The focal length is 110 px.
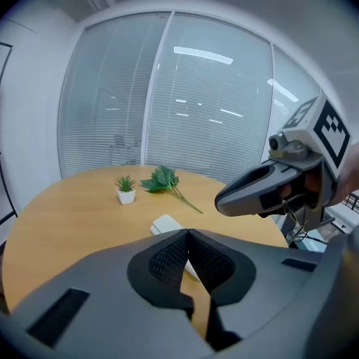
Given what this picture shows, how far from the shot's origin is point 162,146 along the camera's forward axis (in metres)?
0.874

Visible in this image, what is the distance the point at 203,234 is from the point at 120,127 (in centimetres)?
102.9

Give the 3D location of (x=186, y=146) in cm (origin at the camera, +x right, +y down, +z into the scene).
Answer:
(5.5, -28.2, 88.5)

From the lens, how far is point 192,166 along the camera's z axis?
939 mm

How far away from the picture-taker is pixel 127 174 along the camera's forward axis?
629 mm

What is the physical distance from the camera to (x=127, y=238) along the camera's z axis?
0.223 metres

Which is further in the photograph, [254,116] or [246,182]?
[254,116]

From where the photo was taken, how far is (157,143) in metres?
0.864

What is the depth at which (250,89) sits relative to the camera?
0.733 m

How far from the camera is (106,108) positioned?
2.457 feet

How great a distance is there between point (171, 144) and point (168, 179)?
502 millimetres

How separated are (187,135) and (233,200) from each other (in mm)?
845

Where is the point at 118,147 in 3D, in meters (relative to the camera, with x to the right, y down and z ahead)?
(-0.551, -0.283, 0.863)

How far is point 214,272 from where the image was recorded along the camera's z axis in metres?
0.064

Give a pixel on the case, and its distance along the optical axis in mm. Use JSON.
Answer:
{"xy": [166, 225], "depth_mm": 259}

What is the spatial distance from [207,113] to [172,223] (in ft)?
3.003

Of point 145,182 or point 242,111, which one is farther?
point 242,111

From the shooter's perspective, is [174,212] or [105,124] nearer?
[174,212]
